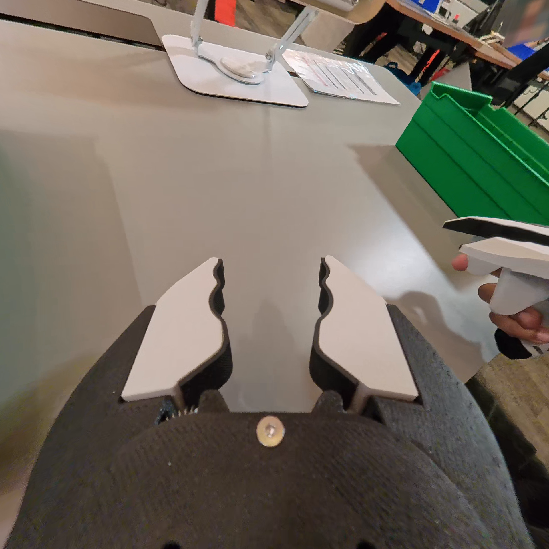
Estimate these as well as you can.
[INFO] farther object (point [116, 99] | point [278, 409]): point [116, 99]
[INFO] distance camera to point [45, 149]: 211 millimetres
[INFO] camera-to-point [49, 69] distance: 263 millimetres
[INFO] spatial distance point [276, 296] to point [49, 69]: 367 millimetres
